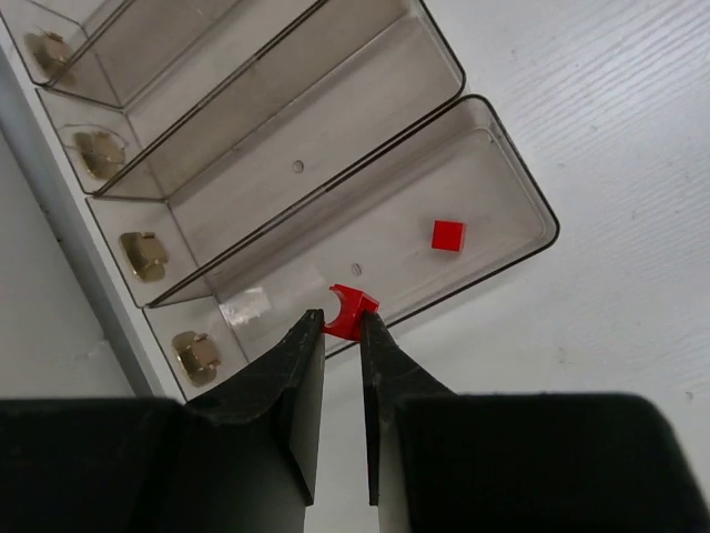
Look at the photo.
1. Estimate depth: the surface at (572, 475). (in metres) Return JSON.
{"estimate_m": 0.030}
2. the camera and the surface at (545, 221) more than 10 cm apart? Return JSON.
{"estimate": true}
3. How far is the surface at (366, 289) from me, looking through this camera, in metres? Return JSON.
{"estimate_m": 0.281}
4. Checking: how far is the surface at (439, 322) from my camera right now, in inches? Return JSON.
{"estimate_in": 10.5}
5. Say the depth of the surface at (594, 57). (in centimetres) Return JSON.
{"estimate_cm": 22.6}
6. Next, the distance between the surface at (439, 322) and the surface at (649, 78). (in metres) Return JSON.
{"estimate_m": 0.170}
